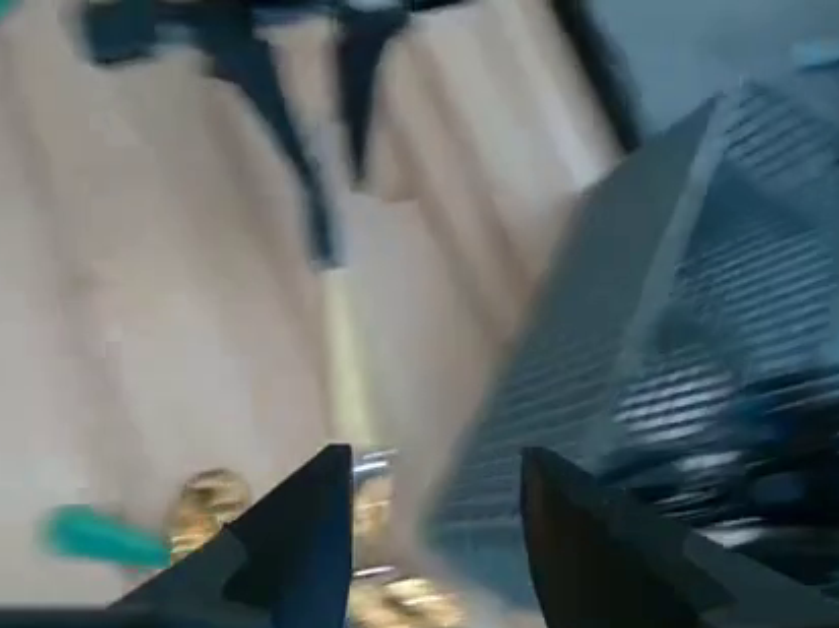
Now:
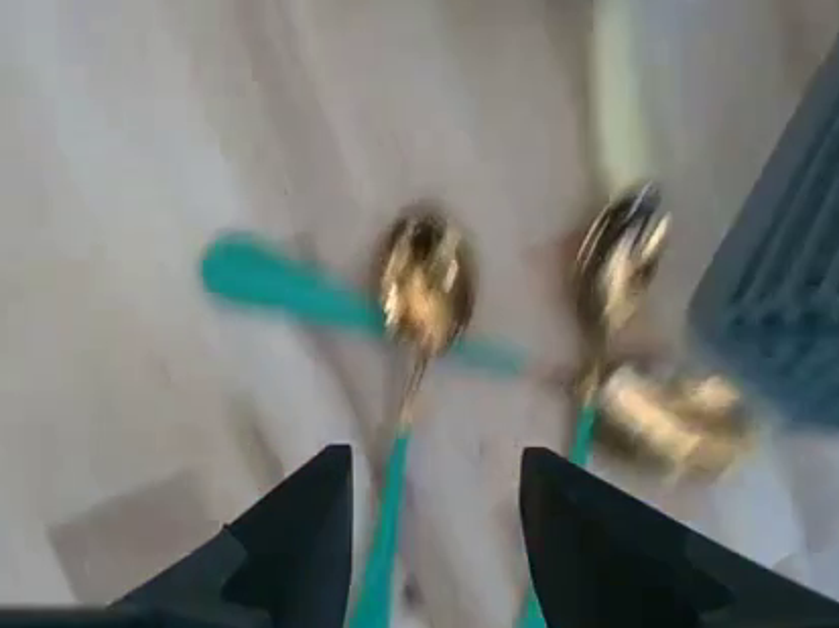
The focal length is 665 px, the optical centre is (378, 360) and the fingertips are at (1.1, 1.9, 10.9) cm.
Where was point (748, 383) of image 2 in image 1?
[466, 578]
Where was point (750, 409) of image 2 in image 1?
[466, 600]
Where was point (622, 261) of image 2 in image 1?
[364, 499]
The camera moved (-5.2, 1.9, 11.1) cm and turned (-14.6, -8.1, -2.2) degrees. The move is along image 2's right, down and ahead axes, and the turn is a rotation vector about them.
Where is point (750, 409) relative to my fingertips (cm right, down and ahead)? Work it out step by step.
In image 1: (466, 600)
Lens distortion: small
With the camera's turn undone = (466, 600) rotated by (14.6, 8.1, 2.2) degrees = (551, 430)
Parallax in x = 551 - 750 = -199 px
Pixels from centre = 551 - 378 = 173 px
Depth = (focal length * move right - pixels from centre * move ahead) / parallax = (665 * (-5.2) - 173 * 11.1) / (-199) = (-3458 - 1920.3) / (-199) = -5378.3 / (-199) = 27.0 cm
Right of the camera = (x - centre x) * depth / focal length = (750 - 378) * 27.0 / 665 = 15.1 cm
Down from the camera = (y - centre y) * depth / focal length = (409 - 360) * 27.0 / 665 = 2.0 cm
From the fingertips = (right, down, depth) - fingertips = (15.1, 2.0, 27.0) - (1.1, 1.9, 10.9) = (14.0, 0.1, 16.1) cm
Would closing now pinch that exact spot? no
